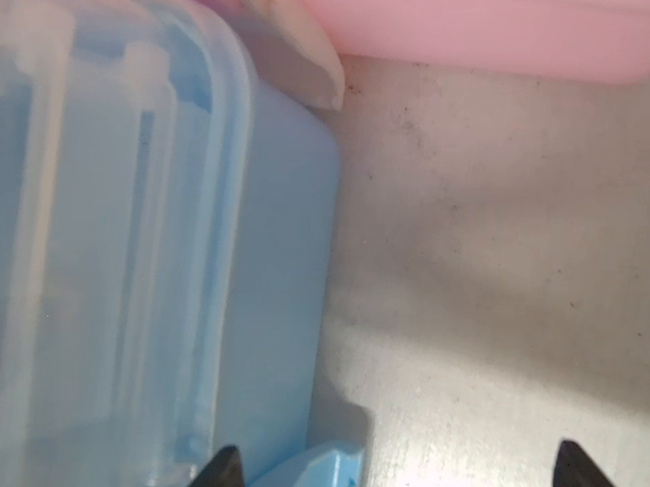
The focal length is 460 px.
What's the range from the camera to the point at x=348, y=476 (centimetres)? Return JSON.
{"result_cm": 15.4}
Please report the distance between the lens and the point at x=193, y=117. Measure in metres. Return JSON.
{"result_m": 0.103}
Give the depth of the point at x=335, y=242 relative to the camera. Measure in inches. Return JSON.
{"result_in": 6.5}
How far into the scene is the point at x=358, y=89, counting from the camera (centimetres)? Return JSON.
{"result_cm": 16.1}
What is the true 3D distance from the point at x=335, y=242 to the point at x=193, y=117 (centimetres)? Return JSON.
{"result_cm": 7.5}
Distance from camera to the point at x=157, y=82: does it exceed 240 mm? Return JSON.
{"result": false}
